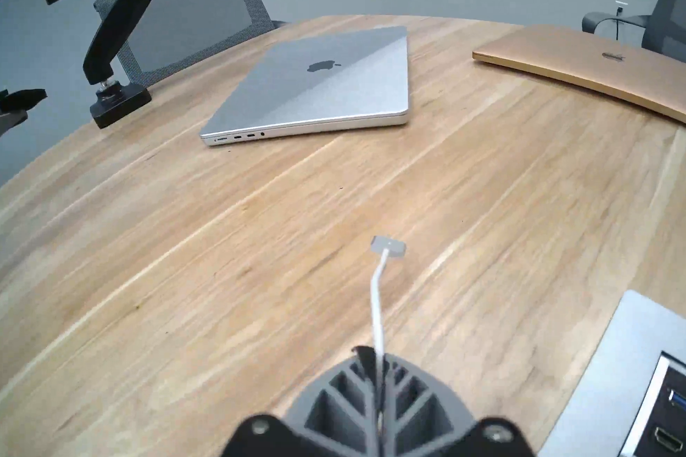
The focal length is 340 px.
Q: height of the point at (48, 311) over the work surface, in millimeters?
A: 0 mm.
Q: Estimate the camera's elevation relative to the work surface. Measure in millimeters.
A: 165 mm.
